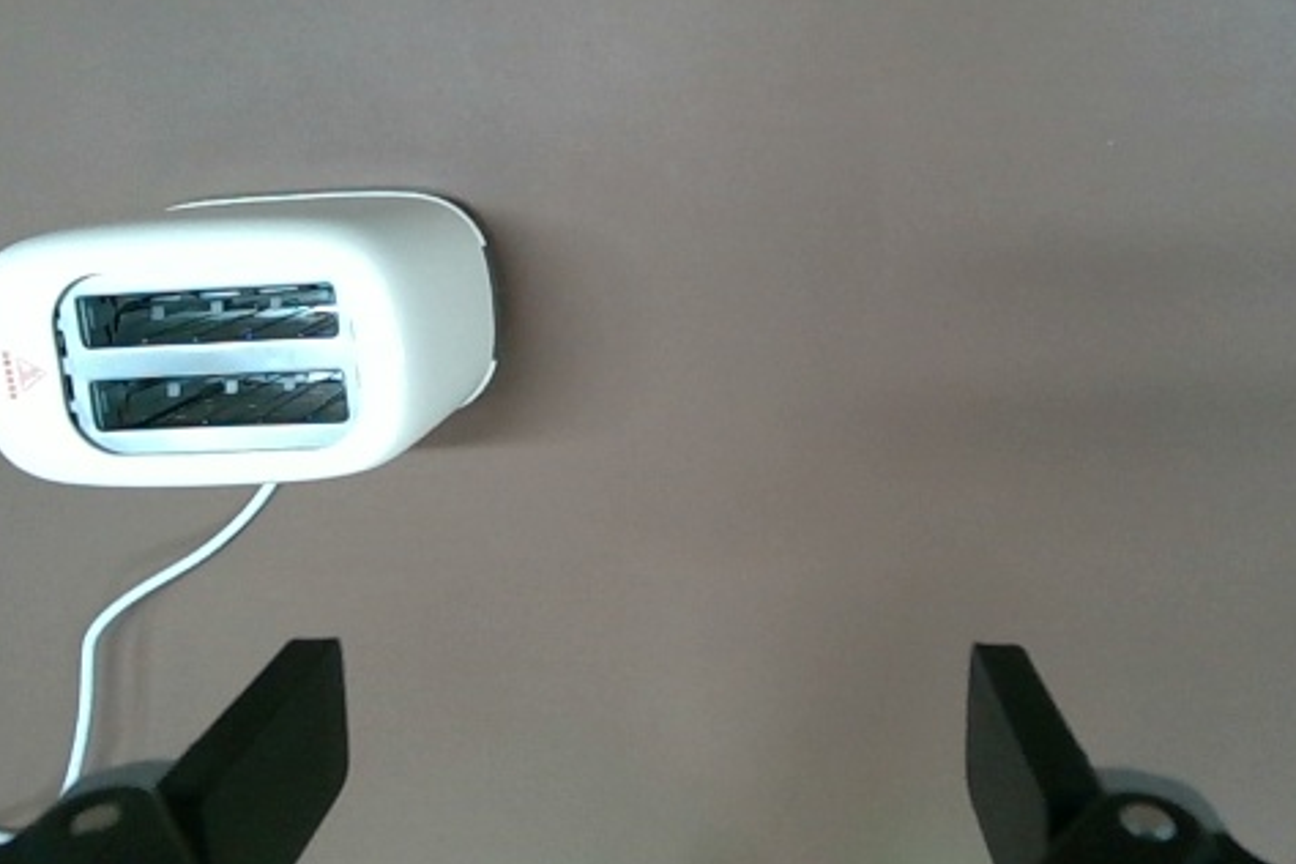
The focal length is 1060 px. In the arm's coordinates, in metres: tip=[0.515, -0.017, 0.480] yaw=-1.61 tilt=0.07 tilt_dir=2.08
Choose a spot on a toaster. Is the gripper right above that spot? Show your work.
Toaster: pixel (222, 337)
Spot straight below the gripper: (754, 309)
Gap right in the picture: about -0.262 m
Gap up in the picture: about 0.006 m, ignoring height (the point only appears below the landing spot because of the viewpoint)
Picture right, in the arm's axes = (cos(yaw), sin(yaw)) = (cos(-1.61), sin(-1.61)) = (-0.039, -0.999)
Picture up, in the arm's axes = (-sin(yaw), cos(yaw)) = (0.999, -0.039)
Move = gap right * picture right + gap up * picture up = -0.262 * (-0.039, -0.999) + 0.006 * (0.999, -0.039) = (0.016, 0.262) m
New position = tip + move = (0.515, -0.017) + (0.016, 0.262) = (0.531, 0.245) m
Distance to move = sqrt(0.016^2 + 0.262^2) = 0.262 m
Lined up (within 0.02 m)? 0.262 >= 0.02, so no
